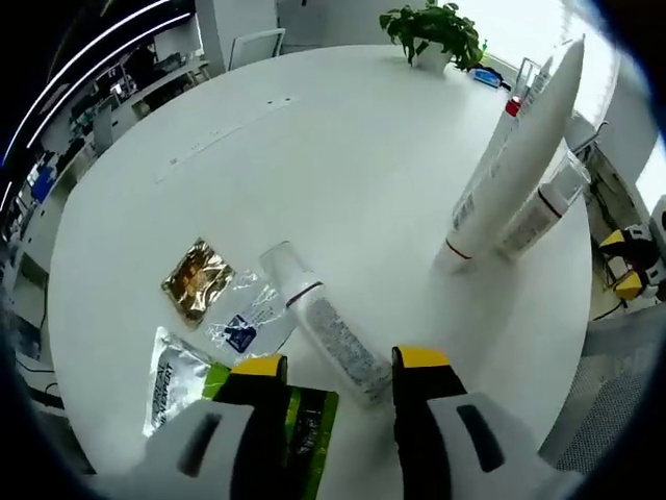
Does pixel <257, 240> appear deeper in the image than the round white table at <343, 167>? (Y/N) N
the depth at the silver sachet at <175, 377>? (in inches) Roughly 4.6 inches
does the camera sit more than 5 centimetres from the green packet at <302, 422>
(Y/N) Y
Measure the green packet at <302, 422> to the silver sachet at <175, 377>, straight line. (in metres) Roughly 0.108 metres
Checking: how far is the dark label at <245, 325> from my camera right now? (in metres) Roughly 0.145 metres
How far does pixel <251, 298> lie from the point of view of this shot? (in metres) Roughly 0.156 metres
